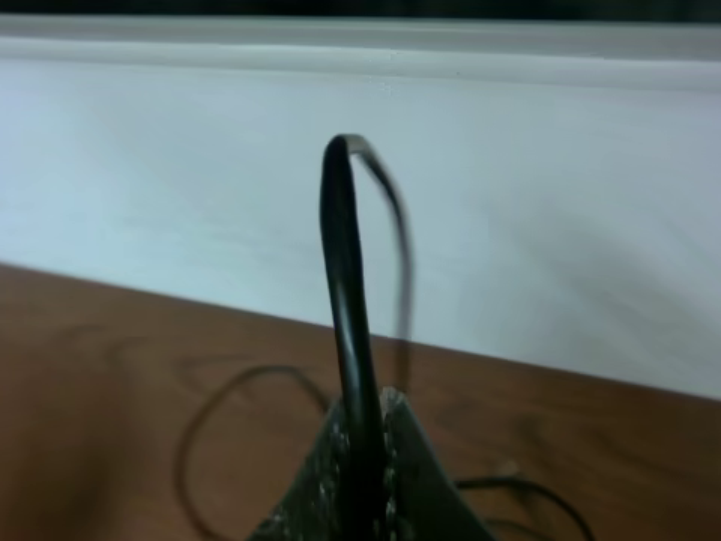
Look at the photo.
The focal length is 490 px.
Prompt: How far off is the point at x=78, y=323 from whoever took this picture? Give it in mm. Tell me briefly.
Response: Maybe 718 mm.

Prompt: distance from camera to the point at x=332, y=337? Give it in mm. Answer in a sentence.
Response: Its depth is about 655 mm.

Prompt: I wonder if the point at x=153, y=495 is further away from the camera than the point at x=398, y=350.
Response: No

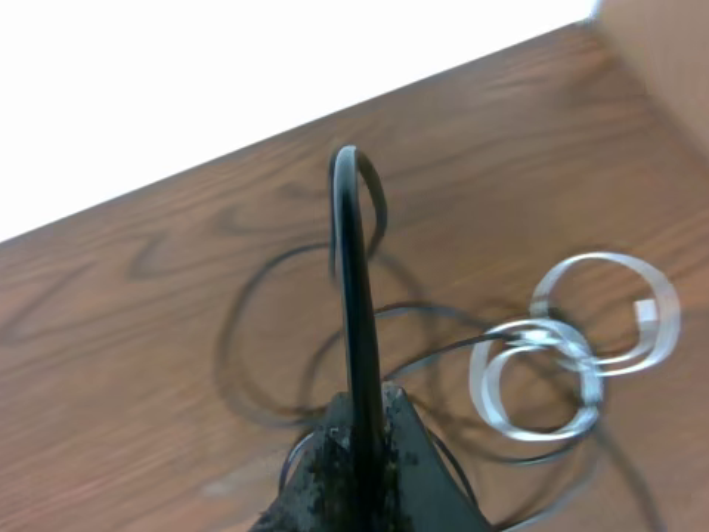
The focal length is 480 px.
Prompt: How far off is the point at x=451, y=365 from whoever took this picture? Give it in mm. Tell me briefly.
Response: Maybe 403 mm.

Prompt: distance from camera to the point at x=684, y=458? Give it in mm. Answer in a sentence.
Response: Its depth is about 361 mm.

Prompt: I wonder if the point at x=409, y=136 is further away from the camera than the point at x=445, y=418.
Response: Yes

